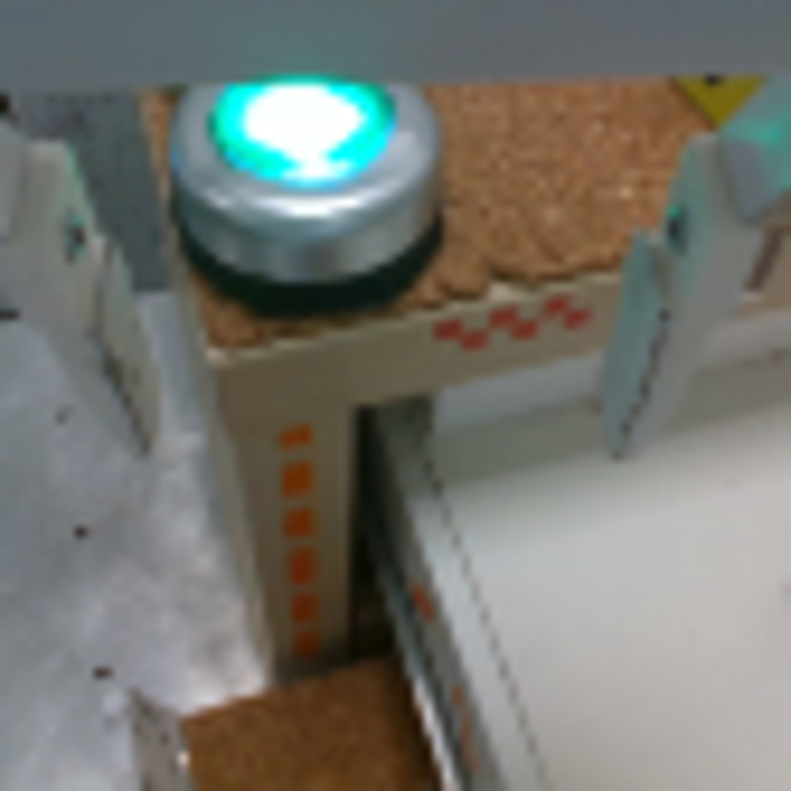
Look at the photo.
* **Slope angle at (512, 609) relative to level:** 1°
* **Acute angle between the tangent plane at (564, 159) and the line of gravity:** 90°
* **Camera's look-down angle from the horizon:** 56°
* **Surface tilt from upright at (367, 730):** 88°
